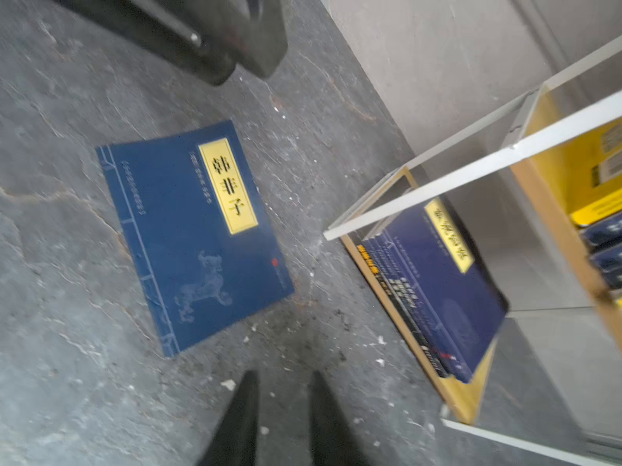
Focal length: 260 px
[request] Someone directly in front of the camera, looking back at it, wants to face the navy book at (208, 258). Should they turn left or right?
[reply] right
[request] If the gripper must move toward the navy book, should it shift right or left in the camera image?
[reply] left
